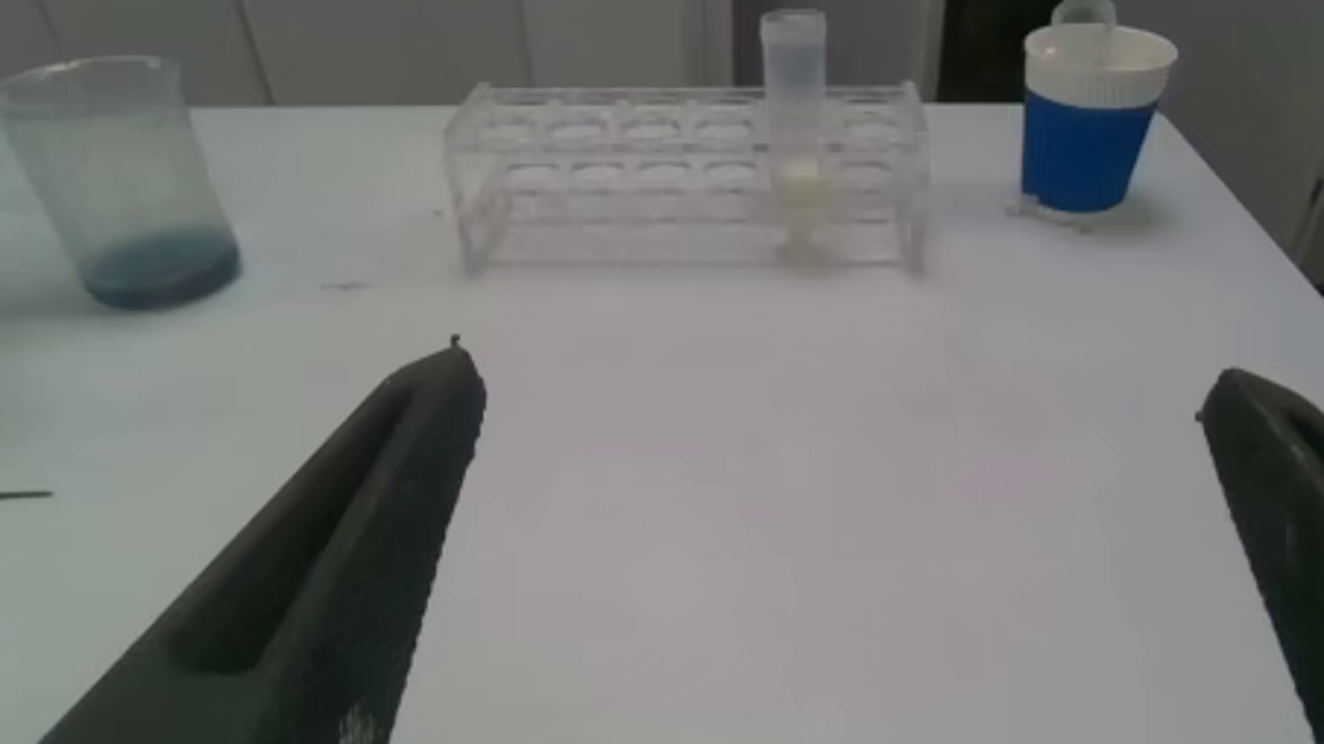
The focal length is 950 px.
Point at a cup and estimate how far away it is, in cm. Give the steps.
Location: (1099, 65)
Edge pixels: (1027, 88), (1145, 131)
Apparent size = sqrt((1145 - 1027)^2 + (131 - 88)^2) = 126 px
Physical size: about 6.6 cm
Depth = focal length * physical size / apparent size = 950 * 6.6 / 126 = 49.8 cm
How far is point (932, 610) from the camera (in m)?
0.32
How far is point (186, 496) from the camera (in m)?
0.37
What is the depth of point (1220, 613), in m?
0.32
